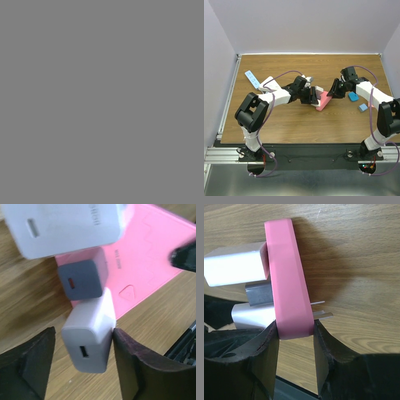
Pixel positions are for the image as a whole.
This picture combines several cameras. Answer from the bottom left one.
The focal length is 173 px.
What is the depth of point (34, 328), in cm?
17.6
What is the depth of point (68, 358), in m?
0.214
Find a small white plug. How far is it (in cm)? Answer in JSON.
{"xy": [88, 336], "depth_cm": 10.6}
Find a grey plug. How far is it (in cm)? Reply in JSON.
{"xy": [82, 280], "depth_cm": 11.6}
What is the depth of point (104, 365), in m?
0.121
